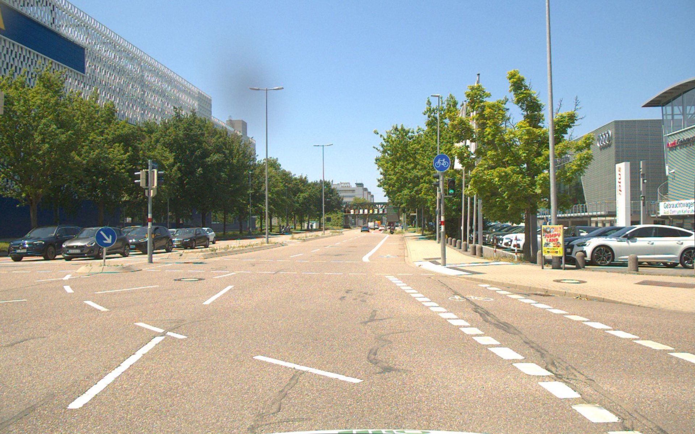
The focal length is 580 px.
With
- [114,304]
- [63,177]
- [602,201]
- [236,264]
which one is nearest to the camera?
[114,304]

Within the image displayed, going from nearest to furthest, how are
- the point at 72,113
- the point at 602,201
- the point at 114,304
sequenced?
the point at 114,304 → the point at 72,113 → the point at 602,201

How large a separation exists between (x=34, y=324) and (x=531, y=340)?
7.15 metres

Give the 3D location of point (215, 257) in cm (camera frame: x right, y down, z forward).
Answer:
(-587, 178, 2483)

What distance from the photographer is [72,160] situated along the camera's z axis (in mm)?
42723

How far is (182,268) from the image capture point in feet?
61.8

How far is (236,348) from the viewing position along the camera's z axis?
709 centimetres

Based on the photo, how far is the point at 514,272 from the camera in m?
16.7

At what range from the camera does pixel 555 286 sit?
13.3m

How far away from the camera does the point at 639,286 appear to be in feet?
42.4

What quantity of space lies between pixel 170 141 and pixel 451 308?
67055 millimetres

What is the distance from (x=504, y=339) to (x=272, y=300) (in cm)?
530

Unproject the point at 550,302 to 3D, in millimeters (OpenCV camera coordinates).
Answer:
(3788, 1627, 11214)

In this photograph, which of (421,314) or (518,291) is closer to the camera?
(421,314)

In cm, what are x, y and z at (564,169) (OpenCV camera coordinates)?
(733, -147, 2024)

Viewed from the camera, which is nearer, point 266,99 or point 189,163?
point 266,99

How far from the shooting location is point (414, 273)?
17.3 m

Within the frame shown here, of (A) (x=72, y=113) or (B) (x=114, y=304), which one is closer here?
(B) (x=114, y=304)

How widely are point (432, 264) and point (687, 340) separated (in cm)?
1340

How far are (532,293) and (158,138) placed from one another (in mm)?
66139

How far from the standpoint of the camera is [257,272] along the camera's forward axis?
57.5 ft

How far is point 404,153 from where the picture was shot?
173 feet

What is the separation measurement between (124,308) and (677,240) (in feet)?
57.0
